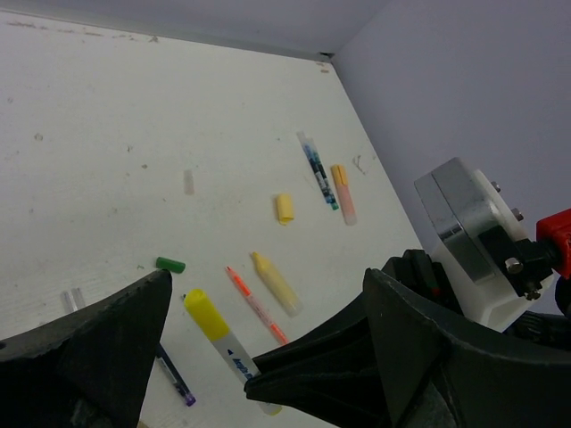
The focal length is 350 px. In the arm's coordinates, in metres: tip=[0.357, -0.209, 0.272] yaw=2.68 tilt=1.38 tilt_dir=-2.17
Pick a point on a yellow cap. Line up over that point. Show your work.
Yellow cap: at (199, 305)
Where the gripper would land: (217, 300)
Gap right in the image ≈ -0.010 m
Gap up in the image ≈ -0.005 m
Image right, in the arm's axes = (cos(yaw), sin(yaw)) = (cos(2.68), sin(2.68)) = (-0.895, 0.445)
Image up, in the arm's axes = (-sin(yaw), cos(yaw)) = (-0.445, -0.895)
Move = gap right * image right + gap up * image up = -0.010 * (-0.895, 0.445) + (-0.005) * (-0.445, -0.895) = (0.011, 0.000) m
Target = tip + move = (0.357, -0.209) + (0.011, 0.000) = (0.368, -0.209) m
Length of the move = sqrt(0.011^2 + 0.000^2) = 0.011 m
Lined up to begin with (within 0.02 m)? 0.011 < 0.02, so yes
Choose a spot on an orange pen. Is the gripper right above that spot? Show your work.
Orange pen: at (254, 303)
Where the gripper would land: (217, 300)
Gap right in the image ≈ 0.147 m
Gap up in the image ≈ 0.064 m
Image right, in the arm's axes = (cos(yaw), sin(yaw)) = (cos(2.68), sin(2.68)) = (-0.895, 0.445)
Image up, in the arm's axes = (-sin(yaw), cos(yaw)) = (-0.445, -0.895)
Move = gap right * image right + gap up * image up = 0.147 * (-0.895, 0.445) + 0.064 * (-0.445, -0.895) = (-0.160, 0.008) m
Target = tip + move = (0.357, -0.209) + (-0.160, 0.008) = (0.197, -0.201) m
Length of the move = sqrt((-0.160)^2 + 0.008^2) = 0.160 m
Lined up (within 0.02 m)? 0.160 >= 0.02, so no
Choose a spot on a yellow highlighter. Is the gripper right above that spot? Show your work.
Yellow highlighter: at (270, 275)
Where the gripper would land: (217, 300)
Gap right in the image ≈ 0.167 m
Gap up in the image ≈ 0.103 m
Image right, in the arm's axes = (cos(yaw), sin(yaw)) = (cos(2.68), sin(2.68)) = (-0.895, 0.445)
Image up, in the arm's axes = (-sin(yaw), cos(yaw)) = (-0.445, -0.895)
Move = gap right * image right + gap up * image up = 0.167 * (-0.895, 0.445) + 0.103 * (-0.445, -0.895) = (-0.195, -0.018) m
Target = tip + move = (0.357, -0.209) + (-0.195, -0.018) = (0.162, -0.227) m
Length of the move = sqrt((-0.195)^2 + (-0.018)^2) = 0.196 m
Lined up (within 0.02 m)? 0.196 >= 0.02, so no
